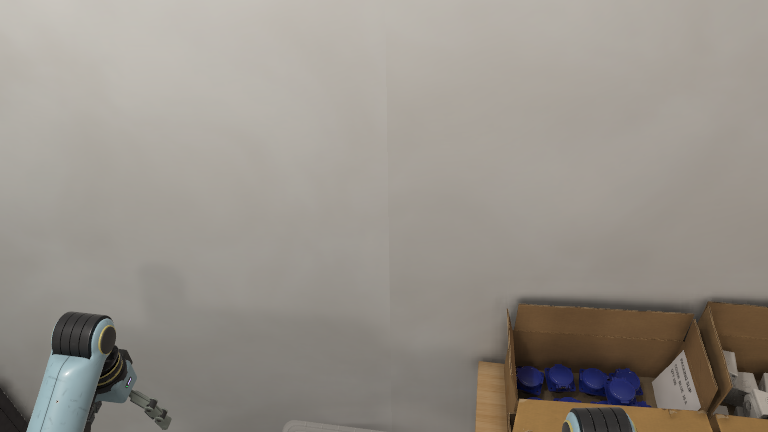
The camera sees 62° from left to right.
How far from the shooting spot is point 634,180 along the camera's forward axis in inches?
41.63

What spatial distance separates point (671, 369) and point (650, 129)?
580mm

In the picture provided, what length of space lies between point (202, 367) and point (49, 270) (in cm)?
41.0

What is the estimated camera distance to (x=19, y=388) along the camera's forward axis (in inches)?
64.35

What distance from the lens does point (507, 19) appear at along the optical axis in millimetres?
880

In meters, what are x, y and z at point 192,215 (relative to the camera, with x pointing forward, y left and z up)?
(1.175, 0.349, 0.001)

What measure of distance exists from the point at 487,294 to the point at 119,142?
0.731 m

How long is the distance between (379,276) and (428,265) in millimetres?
101

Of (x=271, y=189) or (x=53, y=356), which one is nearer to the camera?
(x=53, y=356)

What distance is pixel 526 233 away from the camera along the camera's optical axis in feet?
3.788

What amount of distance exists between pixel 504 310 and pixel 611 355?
252 mm

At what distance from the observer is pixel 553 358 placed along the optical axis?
53.73 inches

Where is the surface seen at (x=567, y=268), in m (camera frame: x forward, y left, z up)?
(1.210, -0.345, -0.099)

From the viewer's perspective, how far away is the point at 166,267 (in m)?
1.278

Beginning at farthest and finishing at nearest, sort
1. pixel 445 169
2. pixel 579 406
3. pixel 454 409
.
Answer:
pixel 454 409 > pixel 579 406 > pixel 445 169

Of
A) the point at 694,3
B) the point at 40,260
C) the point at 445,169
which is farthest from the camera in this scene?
the point at 40,260

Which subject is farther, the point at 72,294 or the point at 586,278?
the point at 72,294

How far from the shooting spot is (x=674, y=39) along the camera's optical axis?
2.905 ft

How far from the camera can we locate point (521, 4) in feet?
2.836

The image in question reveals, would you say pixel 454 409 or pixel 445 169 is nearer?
pixel 445 169

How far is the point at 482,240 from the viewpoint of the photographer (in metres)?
1.173

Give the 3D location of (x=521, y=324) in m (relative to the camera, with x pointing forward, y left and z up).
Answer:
(1.298, -0.277, -0.219)

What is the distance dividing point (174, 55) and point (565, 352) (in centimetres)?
95.1
